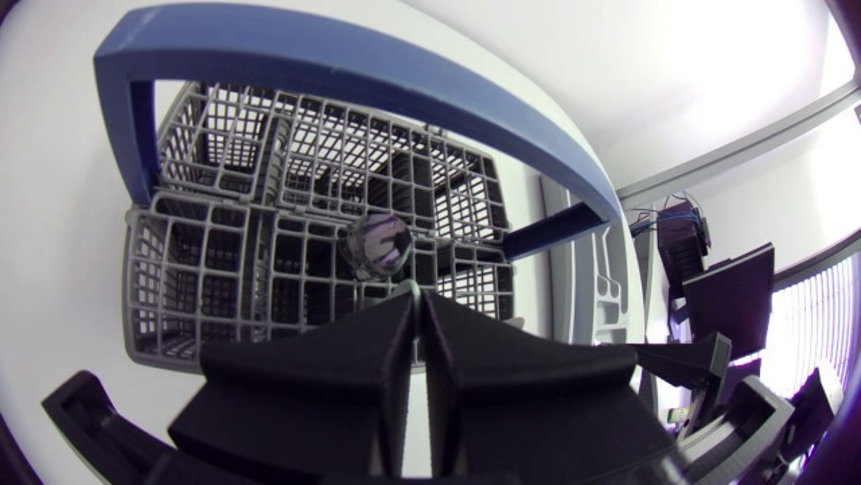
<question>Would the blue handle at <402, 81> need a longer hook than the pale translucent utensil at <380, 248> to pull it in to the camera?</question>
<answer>no</answer>
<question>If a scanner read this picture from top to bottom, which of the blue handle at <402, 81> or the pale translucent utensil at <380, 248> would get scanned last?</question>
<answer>the pale translucent utensil</answer>
